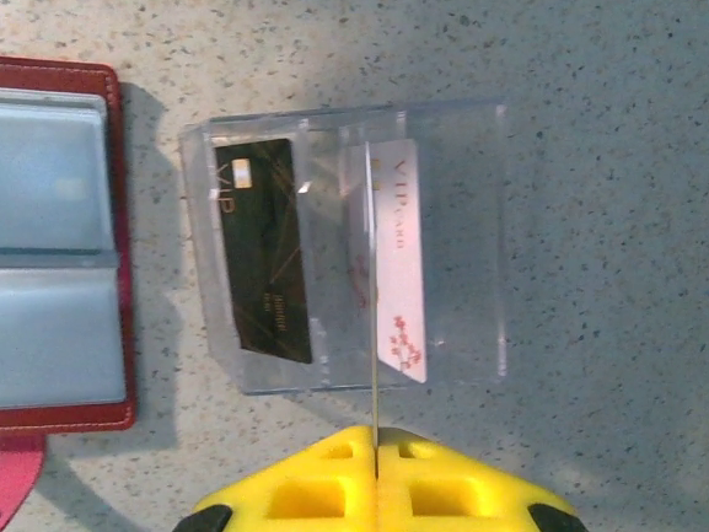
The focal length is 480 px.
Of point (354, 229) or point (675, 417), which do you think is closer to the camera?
point (354, 229)

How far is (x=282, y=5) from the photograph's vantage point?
0.665 ft

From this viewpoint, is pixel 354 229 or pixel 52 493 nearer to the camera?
pixel 354 229

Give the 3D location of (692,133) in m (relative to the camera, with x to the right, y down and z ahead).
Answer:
(0.172, -0.068, 0.238)

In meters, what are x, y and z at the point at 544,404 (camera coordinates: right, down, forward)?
(0.104, 0.076, 0.257)

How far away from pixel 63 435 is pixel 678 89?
0.341 metres

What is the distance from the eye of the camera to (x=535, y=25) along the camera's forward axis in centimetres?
21.8

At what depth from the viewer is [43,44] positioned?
0.639 feet

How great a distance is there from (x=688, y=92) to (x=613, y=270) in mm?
95

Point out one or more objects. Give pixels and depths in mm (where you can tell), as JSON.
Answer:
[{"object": "white card", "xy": [403, 264], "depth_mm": 168}, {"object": "clear tray", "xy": [466, 128]}, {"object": "thin card", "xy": [372, 281]}, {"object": "holder", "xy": [49, 243], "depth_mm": 199}, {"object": "black card", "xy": [264, 251], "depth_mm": 186}]

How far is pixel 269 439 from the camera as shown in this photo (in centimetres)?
24.0

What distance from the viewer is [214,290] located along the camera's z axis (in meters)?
0.222

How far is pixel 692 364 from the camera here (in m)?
0.265

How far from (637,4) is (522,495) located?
247 mm

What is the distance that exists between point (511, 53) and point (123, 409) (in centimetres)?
24.1

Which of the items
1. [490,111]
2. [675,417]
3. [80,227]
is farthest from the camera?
[675,417]

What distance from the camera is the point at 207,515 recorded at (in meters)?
0.061

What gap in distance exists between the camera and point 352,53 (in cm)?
21.0
